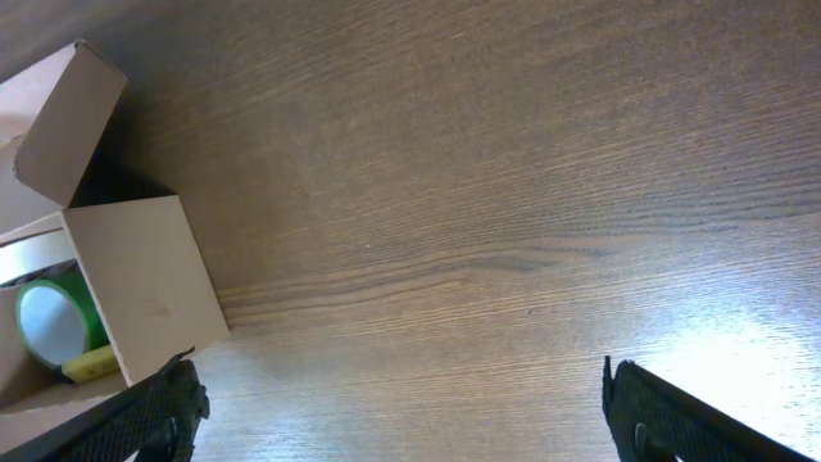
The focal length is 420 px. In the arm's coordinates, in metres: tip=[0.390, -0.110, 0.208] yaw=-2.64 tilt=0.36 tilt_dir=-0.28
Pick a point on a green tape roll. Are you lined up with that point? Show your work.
Green tape roll: at (58, 318)
Going straight down, the gripper lands at: (485, 226)
Gap right in the image ~ -0.367 m
Gap up in the image ~ -0.096 m
Image right, in the arm's axes = (cos(yaw), sin(yaw)) = (cos(-2.64), sin(-2.64)) = (-0.877, -0.481)
Image up, in the arm's axes = (-sin(yaw), cos(yaw)) = (0.481, -0.877)
Move = gap right * image right + gap up * image up = -0.367 * (-0.877, -0.481) + (-0.096) * (0.481, -0.877) = (0.276, 0.261) m
New position = tip + move = (0.390, -0.110) + (0.276, 0.261) = (0.666, 0.151) m
Distance to move = sqrt(0.276**2 + 0.261**2) = 0.380 m
Lined up (within 0.02 m)? 0.380 >= 0.02, so no
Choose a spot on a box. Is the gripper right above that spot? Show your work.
Box: at (130, 243)
Going straight down, the gripper lands at: (485, 226)
Gap right in the image ~ -0.259 m
Gap up in the image ~ -0.017 m
Image right, in the arm's axes = (cos(yaw), sin(yaw)) = (cos(-2.64), sin(-2.64)) = (-0.877, -0.481)
Image up, in the arm's axes = (-sin(yaw), cos(yaw)) = (0.481, -0.877)
Move = gap right * image right + gap up * image up = -0.259 * (-0.877, -0.481) + (-0.017) * (0.481, -0.877) = (0.219, 0.139) m
New position = tip + move = (0.390, -0.110) + (0.219, 0.139) = (0.609, 0.029) m
Distance to move = sqrt(0.219**2 + 0.139**2) = 0.259 m
Lined up (within 0.02 m)? 0.259 >= 0.02, so no
